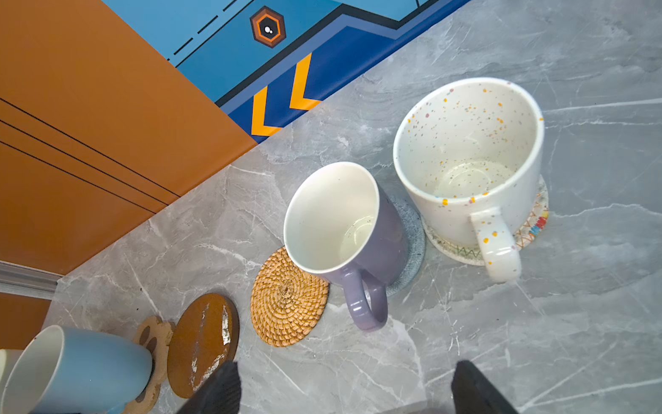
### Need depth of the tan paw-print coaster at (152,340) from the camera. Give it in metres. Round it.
~0.41 m

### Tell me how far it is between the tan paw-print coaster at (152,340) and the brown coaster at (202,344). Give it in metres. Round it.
~0.11 m

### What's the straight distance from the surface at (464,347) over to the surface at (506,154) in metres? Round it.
~0.15 m

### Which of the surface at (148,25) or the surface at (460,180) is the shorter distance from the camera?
The surface at (460,180)

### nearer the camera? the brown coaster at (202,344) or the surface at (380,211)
The surface at (380,211)

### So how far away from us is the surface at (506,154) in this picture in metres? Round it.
~0.23 m

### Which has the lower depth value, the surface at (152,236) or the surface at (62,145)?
The surface at (62,145)

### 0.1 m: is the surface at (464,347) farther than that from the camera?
Yes

